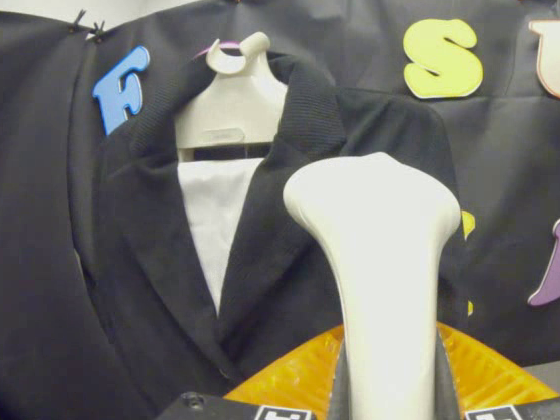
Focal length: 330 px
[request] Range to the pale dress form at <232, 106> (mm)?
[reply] About 302 millimetres
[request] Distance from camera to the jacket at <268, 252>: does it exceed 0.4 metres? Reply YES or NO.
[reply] NO
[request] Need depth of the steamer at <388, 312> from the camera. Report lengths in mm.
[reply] About 113 millimetres
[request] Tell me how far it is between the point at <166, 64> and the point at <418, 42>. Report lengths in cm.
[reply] About 67.0 centimetres
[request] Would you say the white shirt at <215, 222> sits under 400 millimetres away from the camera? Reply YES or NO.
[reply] YES
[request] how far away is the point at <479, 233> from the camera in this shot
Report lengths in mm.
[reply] About 593 millimetres
